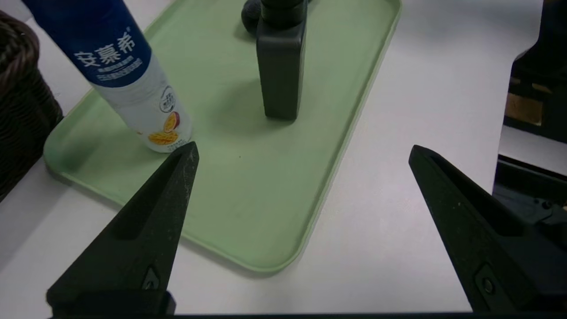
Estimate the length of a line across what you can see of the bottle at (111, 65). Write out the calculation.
Physical size ≈ 4.6 cm
Edge pixels: (91, 84), (144, 37)
Size in the image = √((144 − 91)² + (84 − 37)²) = 71 px
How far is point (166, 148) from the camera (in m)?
0.27
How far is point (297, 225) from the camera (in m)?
0.25
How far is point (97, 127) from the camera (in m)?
0.30
